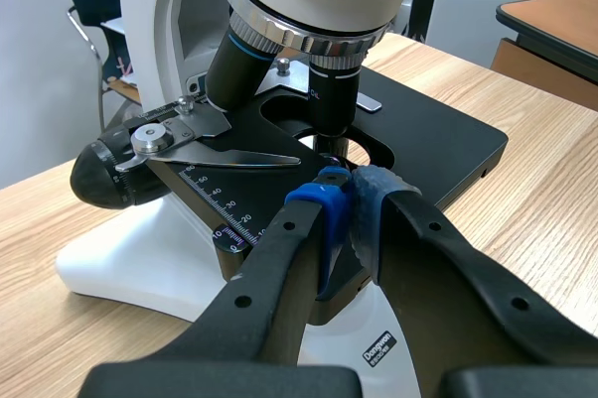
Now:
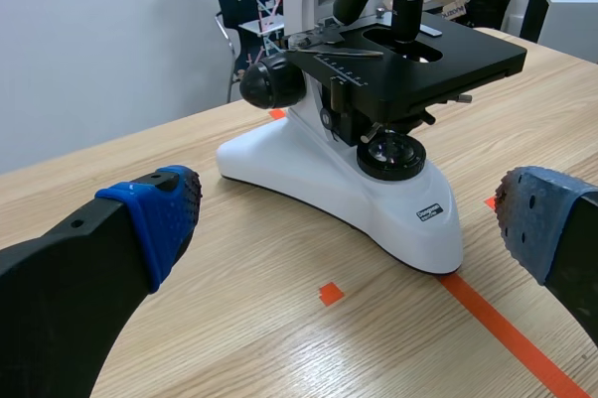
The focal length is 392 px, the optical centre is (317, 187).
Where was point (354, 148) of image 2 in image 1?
hidden
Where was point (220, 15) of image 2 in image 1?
[73, 10]
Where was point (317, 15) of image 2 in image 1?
[184, 73]
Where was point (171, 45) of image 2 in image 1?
[10, 48]
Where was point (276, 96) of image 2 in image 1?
[134, 193]
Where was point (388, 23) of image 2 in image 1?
[302, 88]
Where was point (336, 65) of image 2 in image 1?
[221, 196]
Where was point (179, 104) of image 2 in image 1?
[34, 121]
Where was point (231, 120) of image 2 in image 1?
hidden
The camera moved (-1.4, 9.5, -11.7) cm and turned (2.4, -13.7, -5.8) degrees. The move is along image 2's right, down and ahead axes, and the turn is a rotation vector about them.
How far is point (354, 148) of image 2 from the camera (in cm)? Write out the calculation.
In image 1: hidden, so can't triangulate
Depth ~ 38.0 cm
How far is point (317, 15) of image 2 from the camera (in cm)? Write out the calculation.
In image 1: (184, 73)
Lens distortion: small
Corrected for the turn = (184, 73) rotated by (-2.4, 13.7, 5.8) degrees = (294, 88)
Parallax in y = 88 - 15 = 73 px
Pixels from centre = 88 - 187 = -99 px
Depth = (focal length * move down - pixels from centre * move ahead) / parallax = (392 * 9.5 - (-99) * (-11.7)) / 73 = (3724 - 1158.3) / 73 = 2565.7 / 73 = 35.1 cm
